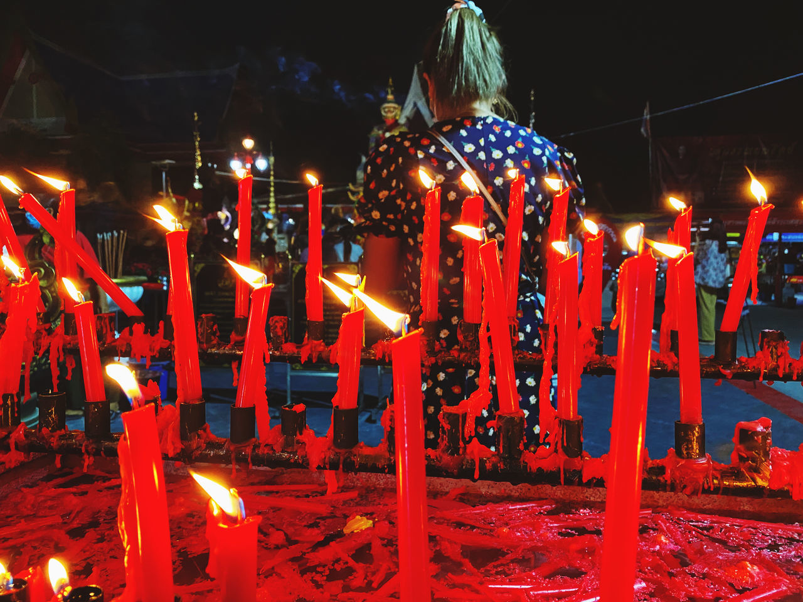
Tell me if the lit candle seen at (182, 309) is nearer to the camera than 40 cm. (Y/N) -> N
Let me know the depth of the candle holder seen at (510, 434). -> ~68.3 cm
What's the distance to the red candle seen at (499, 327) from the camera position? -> ~61.5 cm
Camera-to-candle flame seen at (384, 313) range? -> ~49.3 cm
